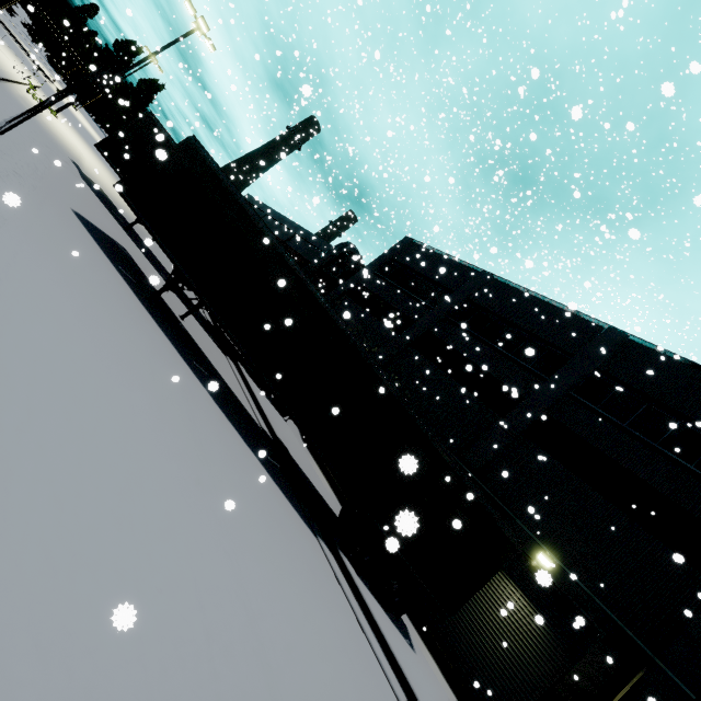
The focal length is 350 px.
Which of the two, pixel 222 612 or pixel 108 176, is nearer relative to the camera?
pixel 222 612

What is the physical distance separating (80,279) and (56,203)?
4.01 metres

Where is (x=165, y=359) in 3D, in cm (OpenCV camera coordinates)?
(-444, 22, 844)

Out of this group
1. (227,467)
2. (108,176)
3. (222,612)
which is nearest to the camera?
(222,612)

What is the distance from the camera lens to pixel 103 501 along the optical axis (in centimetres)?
366

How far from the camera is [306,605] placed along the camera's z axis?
607 centimetres

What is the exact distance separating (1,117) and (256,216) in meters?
7.54

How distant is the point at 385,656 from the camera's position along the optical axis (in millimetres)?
7441

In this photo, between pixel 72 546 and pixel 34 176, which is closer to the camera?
pixel 72 546

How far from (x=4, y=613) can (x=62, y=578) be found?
0.50 metres

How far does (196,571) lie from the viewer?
418cm

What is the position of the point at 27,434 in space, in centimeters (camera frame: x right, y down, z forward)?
(-313, 81, 340)

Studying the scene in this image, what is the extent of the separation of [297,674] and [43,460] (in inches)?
159

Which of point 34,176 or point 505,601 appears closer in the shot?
point 34,176

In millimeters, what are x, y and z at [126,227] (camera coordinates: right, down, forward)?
(-9761, -5370, 15273)

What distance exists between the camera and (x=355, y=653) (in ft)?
21.3

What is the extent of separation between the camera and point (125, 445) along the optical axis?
4.67 meters

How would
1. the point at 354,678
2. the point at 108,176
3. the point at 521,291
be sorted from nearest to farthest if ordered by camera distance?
1. the point at 354,678
2. the point at 521,291
3. the point at 108,176

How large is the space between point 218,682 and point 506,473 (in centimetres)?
912

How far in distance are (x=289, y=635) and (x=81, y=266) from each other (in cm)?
830

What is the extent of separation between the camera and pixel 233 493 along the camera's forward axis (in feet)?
21.7

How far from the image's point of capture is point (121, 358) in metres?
6.32

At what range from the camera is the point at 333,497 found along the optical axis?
16406mm
